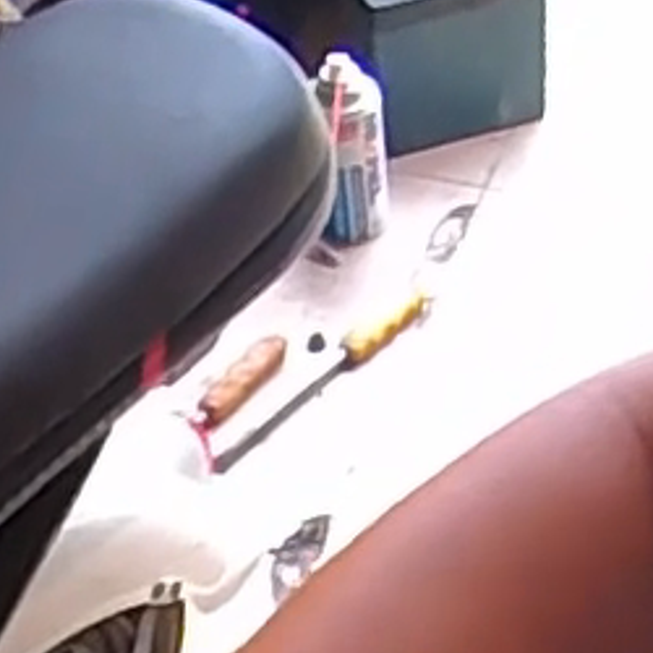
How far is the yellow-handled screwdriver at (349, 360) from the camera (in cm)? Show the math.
Edges: (212, 461), (427, 293)
Physical size across the line of sight: about 22.5 cm
Size in pixels = sqrt((427 - 212)^2 + (461 - 293)^2) = 273 px
Focal length: about 1560 px
Depth = focal length * physical size / size in pixels = 1560 * 22.5 / 273 = 128.6 cm
